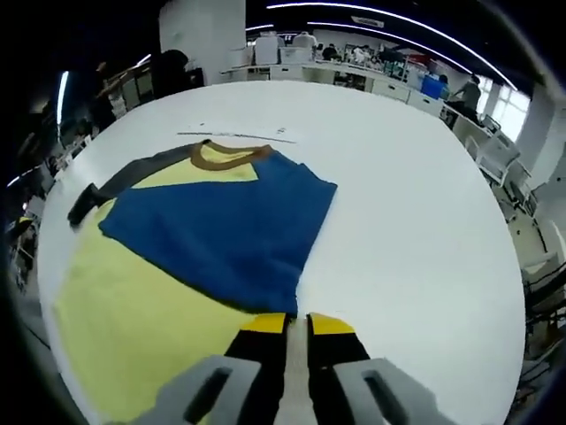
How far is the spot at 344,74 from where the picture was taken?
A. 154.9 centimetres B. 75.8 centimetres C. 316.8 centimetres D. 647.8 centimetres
C
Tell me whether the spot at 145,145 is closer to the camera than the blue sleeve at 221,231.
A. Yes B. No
B
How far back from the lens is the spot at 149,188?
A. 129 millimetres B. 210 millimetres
B
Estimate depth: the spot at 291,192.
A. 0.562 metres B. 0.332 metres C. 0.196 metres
C
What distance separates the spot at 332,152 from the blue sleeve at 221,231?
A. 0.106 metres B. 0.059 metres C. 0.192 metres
C
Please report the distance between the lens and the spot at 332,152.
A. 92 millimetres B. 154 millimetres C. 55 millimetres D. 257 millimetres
D
